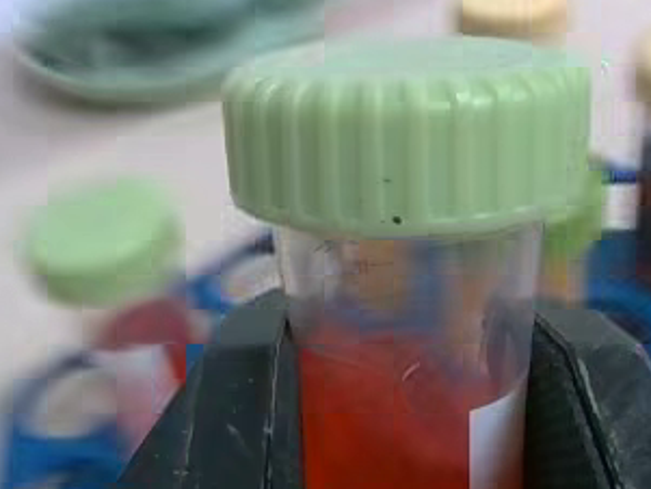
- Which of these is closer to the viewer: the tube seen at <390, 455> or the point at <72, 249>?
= tube seen at <390, 455>
